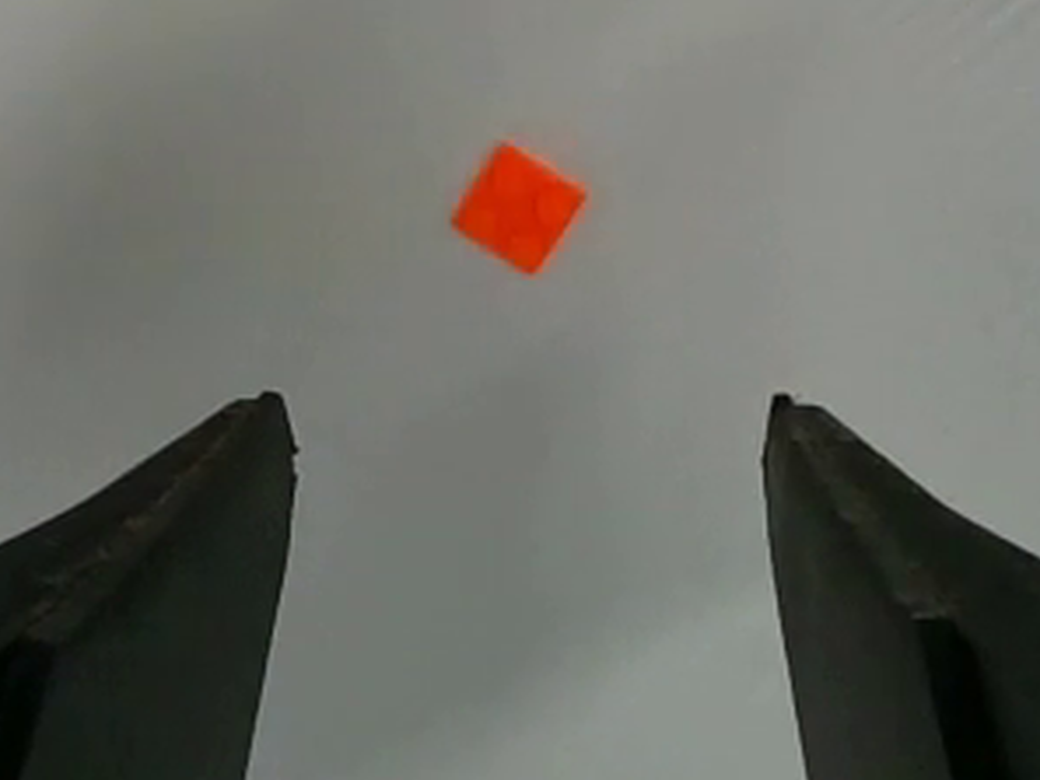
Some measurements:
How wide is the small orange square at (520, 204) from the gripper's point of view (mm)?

17 mm

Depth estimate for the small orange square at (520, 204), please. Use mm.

218 mm

